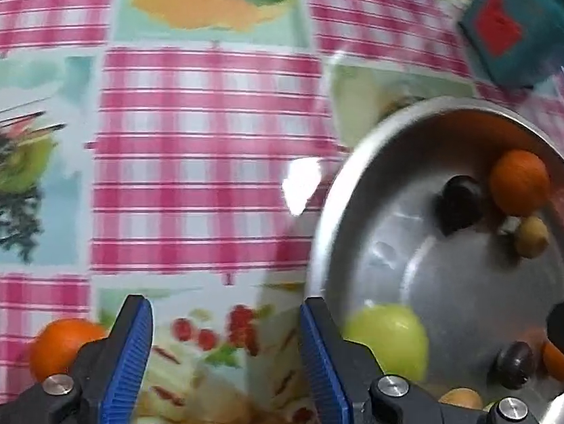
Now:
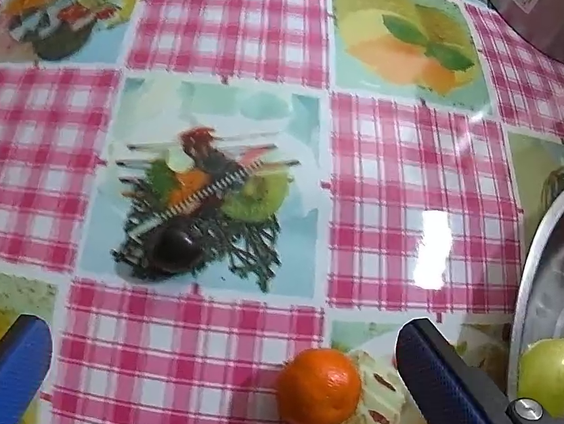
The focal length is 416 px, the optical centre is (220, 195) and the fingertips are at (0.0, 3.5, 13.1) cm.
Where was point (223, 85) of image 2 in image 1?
[0, 60]
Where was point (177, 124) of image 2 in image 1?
out of view
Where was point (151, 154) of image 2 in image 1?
out of view
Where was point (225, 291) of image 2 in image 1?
out of view
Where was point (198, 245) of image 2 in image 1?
out of view
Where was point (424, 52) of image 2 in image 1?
out of view
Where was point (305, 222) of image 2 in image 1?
[68, 186]
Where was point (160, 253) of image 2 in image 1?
out of view
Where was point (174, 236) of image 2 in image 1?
out of view
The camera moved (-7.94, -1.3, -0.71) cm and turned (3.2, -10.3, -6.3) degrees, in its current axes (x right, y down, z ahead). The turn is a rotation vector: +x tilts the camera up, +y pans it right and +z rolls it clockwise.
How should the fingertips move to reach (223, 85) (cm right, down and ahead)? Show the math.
In image 1: (0, 60)
Lens distortion: too large to triangulate
Estimated depth: about 23.6 cm
Right of the camera: about 0.1 cm
Down from the camera: about -6.4 cm
Offset = (right, down, depth) - fingertips = (0.1, -6.4, 23.6) - (0.0, 3.5, 13.1) = (0.1, -9.9, 10.5) cm
Between the fingers? no
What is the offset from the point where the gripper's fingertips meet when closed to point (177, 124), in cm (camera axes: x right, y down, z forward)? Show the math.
In image 1: out of view, so can't triangulate
Estimated depth: about 22.6 cm
Right of the camera = (x - centre x) * depth / focal length = (177 - 220) * 22.6 / 416 = -2.3 cm
Down from the camera = (y - centre y) * depth / focal length = (124 - 195) * 22.6 / 416 = -3.9 cm
Offset = (right, down, depth) - fingertips = (-2.3, -3.9, 22.6) - (0.0, 3.5, 13.1) = (-2.3, -7.4, 9.5) cm
Between the fingers? no
